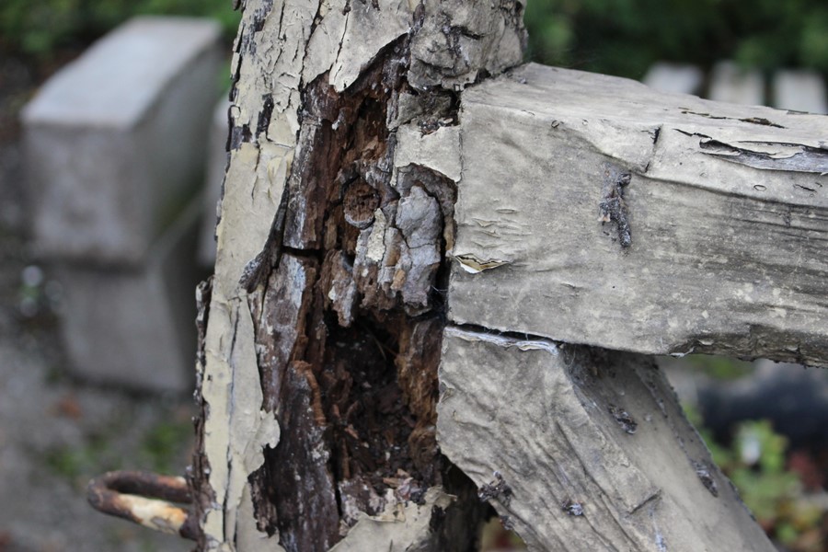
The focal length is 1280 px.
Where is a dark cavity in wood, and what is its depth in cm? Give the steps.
Position in the image: (615, 201)
Edge pixels: (610, 163), (622, 247)
Size in pixels = √((622 − 610)² + (247 − 163)²) = 85 px
Physical size ≈ 2.8 cm
Distance = focal length × physical size / size in pixels = 1280 × 2.8 / 85 = 42.2 cm
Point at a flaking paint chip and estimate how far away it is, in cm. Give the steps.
Position in the image: (478, 263)
Edge pixels: (457, 261), (510, 263)
Size in pixels = √((510 − 457)² + (263 − 261)²) = 53 px
Physical size ≈ 1.8 cm
Distance = focal length × physical size / size in pixels = 1280 × 1.8 / 53 = 43.5 cm
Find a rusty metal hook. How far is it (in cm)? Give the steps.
Position in the image: (145, 500)
Edge pixels: (89, 483), (196, 520)
Size in pixels = √((196 − 89)² + (520 − 483)²) = 113 px
Physical size ≈ 4.7 cm
Distance = focal length × physical size / size in pixels = 1280 × 4.7 / 113 = 53.2 cm
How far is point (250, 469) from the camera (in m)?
0.491
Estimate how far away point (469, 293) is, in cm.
44.7
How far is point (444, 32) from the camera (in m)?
0.436
